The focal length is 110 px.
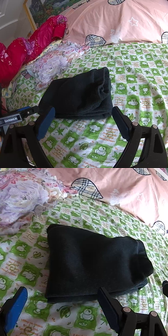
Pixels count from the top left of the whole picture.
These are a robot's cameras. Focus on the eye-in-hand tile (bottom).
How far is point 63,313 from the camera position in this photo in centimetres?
14.5

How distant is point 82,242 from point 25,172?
15.45 inches

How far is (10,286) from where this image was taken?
0.455ft

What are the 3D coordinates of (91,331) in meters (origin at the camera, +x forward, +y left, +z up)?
(0.136, -0.019, -0.128)

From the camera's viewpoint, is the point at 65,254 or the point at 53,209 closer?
the point at 65,254

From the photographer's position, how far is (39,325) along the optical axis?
11.6 cm

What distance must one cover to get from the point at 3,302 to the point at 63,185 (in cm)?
56.9

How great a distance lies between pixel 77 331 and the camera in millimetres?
131

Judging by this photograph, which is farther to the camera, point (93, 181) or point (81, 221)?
point (93, 181)

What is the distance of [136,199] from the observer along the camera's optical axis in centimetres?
48.8

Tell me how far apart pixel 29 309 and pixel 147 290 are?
0.309 meters

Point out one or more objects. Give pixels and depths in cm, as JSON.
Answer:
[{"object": "dark pants", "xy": [91, 260], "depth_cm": 17.9}, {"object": "crumpled floral cloth", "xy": [9, 201], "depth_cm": 21.4}]

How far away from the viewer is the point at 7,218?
21.6 cm

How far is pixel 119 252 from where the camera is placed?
0.688 feet

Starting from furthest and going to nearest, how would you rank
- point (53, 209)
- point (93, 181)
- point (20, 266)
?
point (93, 181), point (53, 209), point (20, 266)

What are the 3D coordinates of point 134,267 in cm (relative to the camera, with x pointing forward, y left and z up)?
(21.5, -11.4, -3.2)

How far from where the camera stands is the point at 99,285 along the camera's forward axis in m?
0.154

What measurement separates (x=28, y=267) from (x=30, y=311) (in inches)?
3.40
